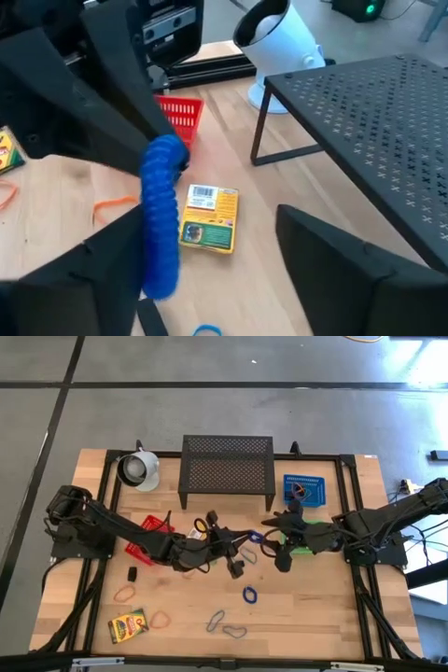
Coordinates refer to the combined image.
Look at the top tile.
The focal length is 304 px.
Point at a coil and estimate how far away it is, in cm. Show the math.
Location: (160, 215)
Opposite edges: (153, 298), (167, 135)
Apparent size = sqrt((167 - 153)^2 + (298 - 135)^2) = 164 px
True size ≈ 5.5 cm
Distance = focal length * true size / apparent size = 304 * 5.5 / 164 = 10.2 cm
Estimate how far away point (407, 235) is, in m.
0.22
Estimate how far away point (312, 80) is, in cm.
37.2
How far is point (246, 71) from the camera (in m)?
0.67
